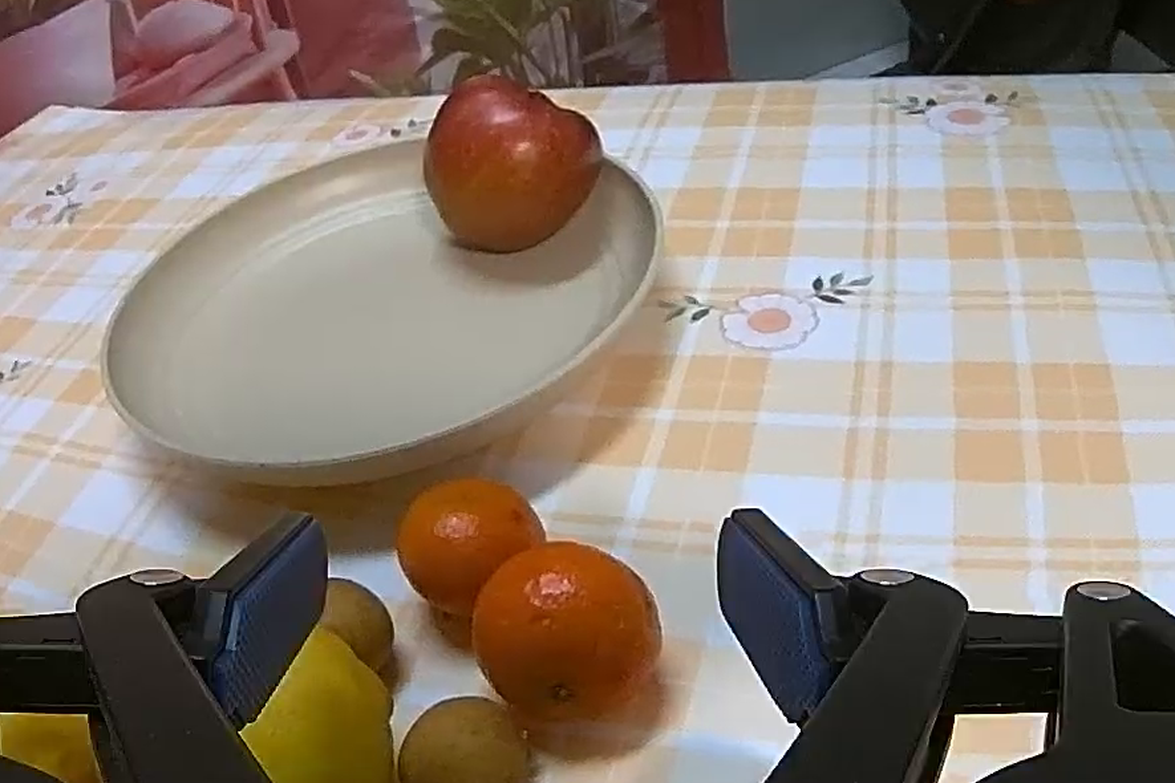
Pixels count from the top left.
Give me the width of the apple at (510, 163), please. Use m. 0.060 metres
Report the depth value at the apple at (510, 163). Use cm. 33.3 centimetres
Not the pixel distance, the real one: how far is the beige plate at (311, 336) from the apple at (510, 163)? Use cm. 9.4 centimetres
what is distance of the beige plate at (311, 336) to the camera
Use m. 0.350 metres
